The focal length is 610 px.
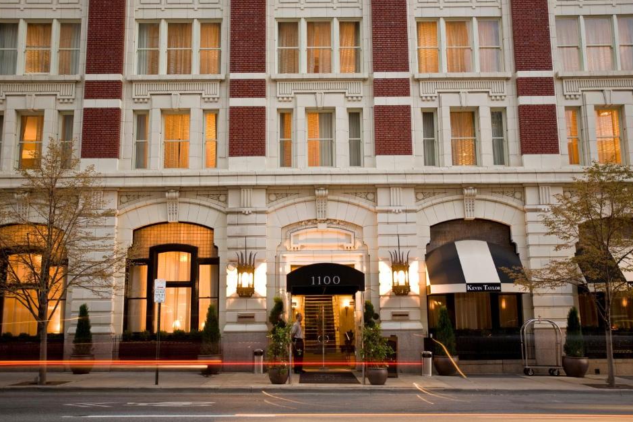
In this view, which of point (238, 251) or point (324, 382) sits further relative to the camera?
point (238, 251)

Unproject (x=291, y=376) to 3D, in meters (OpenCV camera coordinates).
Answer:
(-0.76, 5.05, 18.54)

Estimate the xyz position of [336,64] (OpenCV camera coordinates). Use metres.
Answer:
(0.76, -5.69, 23.50)

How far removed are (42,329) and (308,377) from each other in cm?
830

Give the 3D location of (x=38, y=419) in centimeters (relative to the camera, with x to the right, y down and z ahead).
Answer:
(-538, 403, 1176)

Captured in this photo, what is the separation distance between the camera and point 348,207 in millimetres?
22636

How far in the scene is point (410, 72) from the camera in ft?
76.4

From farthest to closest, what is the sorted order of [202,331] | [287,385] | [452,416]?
[202,331] > [287,385] > [452,416]

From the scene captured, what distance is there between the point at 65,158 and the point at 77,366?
7.04 metres

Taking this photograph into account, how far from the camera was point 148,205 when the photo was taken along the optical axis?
22727 millimetres

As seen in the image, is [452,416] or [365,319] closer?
[452,416]

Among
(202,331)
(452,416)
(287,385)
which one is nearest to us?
(452,416)

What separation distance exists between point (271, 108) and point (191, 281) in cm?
720

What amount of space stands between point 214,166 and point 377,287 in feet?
25.2

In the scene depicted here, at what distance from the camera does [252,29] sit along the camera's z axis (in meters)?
23.4

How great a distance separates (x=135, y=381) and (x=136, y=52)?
41.5 ft

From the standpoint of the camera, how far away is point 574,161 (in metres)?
23.4

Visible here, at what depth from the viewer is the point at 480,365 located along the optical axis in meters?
21.3

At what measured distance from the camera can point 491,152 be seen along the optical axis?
76.1 ft

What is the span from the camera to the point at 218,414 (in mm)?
12382

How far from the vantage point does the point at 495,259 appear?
852 inches

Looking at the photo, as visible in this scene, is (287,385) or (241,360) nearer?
(287,385)

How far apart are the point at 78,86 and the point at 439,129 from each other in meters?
14.0
